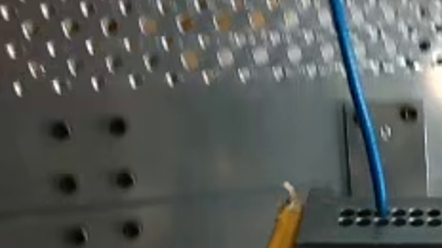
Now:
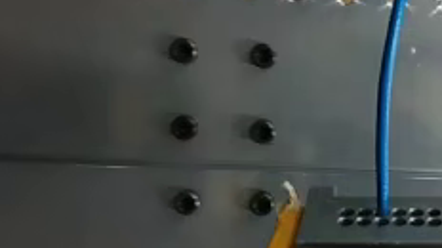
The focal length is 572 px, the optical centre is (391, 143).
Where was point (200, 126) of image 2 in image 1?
[80, 181]
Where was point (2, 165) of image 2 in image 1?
out of view
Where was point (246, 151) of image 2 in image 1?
[117, 194]
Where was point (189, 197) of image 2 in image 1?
[79, 231]
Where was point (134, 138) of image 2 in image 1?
[32, 196]
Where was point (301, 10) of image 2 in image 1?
[143, 92]
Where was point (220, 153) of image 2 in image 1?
[97, 198]
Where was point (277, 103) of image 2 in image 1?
[134, 158]
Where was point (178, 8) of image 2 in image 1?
[52, 102]
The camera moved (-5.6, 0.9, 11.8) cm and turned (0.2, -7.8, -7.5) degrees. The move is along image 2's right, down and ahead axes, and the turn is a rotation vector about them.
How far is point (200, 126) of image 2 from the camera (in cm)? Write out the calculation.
In image 1: (80, 181)
Lens distortion: small
With the camera's turn undone = (80, 181) rotated by (-0.2, 7.8, 7.5) degrees = (172, 147)
Shift in x = 172 - 200 = -28 px
Pixels from centre = 172 - 391 = -219 px
Depth = (focal length * move right - pixels from centre * move ahead) / shift = (572 * (-5.6) - (-219) * 11.8) / (-28) = (-3203.2 - (-2584.2)) / (-28) = -619 / (-28) = 22.1 cm
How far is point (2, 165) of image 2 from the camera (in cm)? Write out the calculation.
In image 1: out of view, so can't triangulate
Depth ~ 22.8 cm
